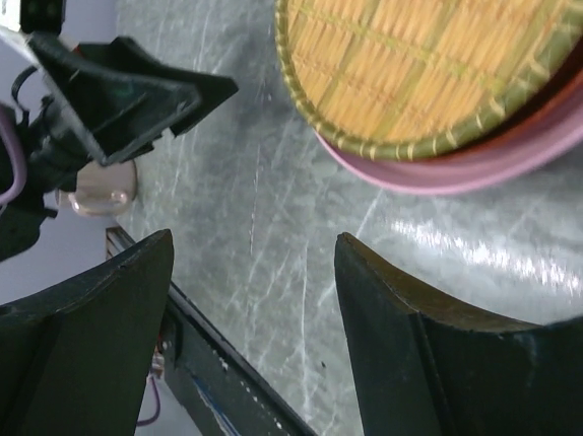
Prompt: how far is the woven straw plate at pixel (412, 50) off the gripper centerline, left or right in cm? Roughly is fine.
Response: right 8 centimetres

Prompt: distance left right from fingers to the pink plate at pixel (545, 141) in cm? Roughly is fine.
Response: right 11 centimetres

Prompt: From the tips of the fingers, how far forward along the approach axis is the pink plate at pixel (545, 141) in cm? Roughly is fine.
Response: about 3 centimetres

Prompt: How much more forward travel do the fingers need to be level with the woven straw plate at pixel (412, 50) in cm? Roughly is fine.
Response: about 11 centimetres

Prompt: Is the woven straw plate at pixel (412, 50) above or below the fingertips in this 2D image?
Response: above

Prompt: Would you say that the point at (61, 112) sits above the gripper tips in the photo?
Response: yes

